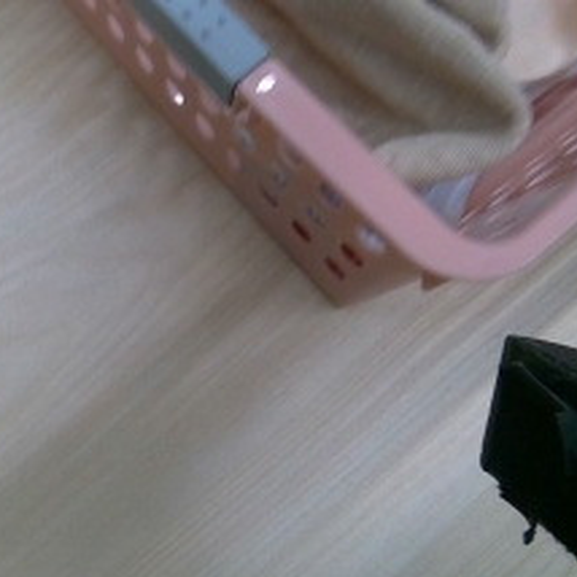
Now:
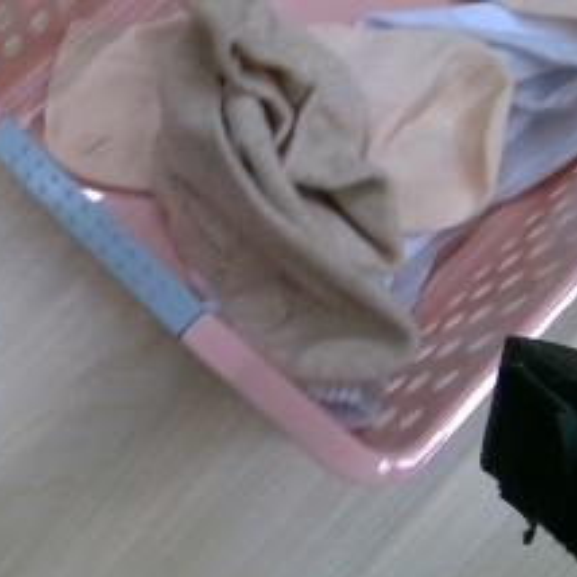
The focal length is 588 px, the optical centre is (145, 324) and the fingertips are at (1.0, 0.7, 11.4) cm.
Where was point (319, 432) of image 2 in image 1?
[408, 219]
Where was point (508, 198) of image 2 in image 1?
out of view
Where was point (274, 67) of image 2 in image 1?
out of view
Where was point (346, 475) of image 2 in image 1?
[440, 271]
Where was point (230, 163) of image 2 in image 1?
out of view
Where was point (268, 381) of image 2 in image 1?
[344, 147]
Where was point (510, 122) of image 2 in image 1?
out of view
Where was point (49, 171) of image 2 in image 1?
out of view
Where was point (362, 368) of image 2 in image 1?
[450, 161]
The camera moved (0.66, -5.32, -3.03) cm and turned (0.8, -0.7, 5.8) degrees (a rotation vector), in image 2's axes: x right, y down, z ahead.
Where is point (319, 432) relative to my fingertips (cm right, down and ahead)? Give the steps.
In image 1: (408, 219)
Lens distortion: small
With the camera's turn undone = (408, 219) rotated by (-0.8, 0.7, -5.8) degrees = (404, 200)
Shift in y = 200 − 432 = -232 px
Pixels from centre = 200 − 324 = -124 px
Depth = (focal length × move down − pixels from centre × move ahead) / shift = (588 × (-5.32) − (-124) × (-3.03)) / (-232) = (-3128.16 − 375.72) / (-232) = -3503.88 / (-232) = 15.1 cm
Right of the camera = (x − centre x) × depth / focal length = (319 − 145) × 15.1 / 588 = 4.5 cm
Down from the camera = (y − centre y) × depth / focal length = (432 − 324) × 15.1 / 588 = 2.8 cm
Offset = (right, down, depth) − fingertips = (4.5, 2.8, 15.1) − (1.0, 0.7, 11.4) = (3.5, 2.1, 3.7) cm
If I closed now, would that point be between the fingertips? no
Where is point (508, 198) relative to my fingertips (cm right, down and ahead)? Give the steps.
In image 1: out of view, so can't triangulate
Estimated depth ≈ 23.6 cm
Right of the camera = (x − centre x) × depth / focal length = (508 − 145) × 23.6 / 588 = 14.6 cm
Down from the camera = (y − centre y) × depth / focal length = (198 − 324) × 23.6 / 588 = -5.1 cm
Offset = (right, down, depth) − fingertips = (14.6, -5.1, 23.6) − (1.0, 0.7, 11.4) = (13.6, -5.8, 12.2) cm
If I closed now, would that point be between the fingertips? no
